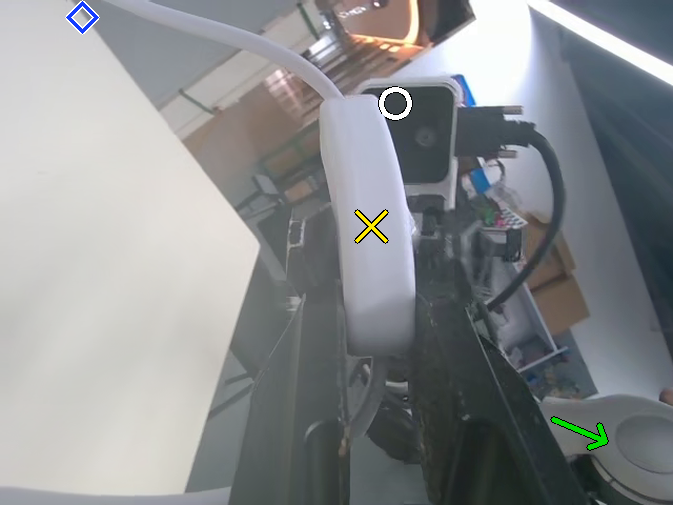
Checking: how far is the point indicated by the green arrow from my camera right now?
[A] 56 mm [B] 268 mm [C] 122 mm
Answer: B
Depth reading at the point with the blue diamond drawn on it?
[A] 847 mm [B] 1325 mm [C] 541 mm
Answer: C
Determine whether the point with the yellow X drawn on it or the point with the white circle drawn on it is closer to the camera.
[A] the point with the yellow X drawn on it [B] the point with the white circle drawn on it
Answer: A
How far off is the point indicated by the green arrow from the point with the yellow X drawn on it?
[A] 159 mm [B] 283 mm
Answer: B
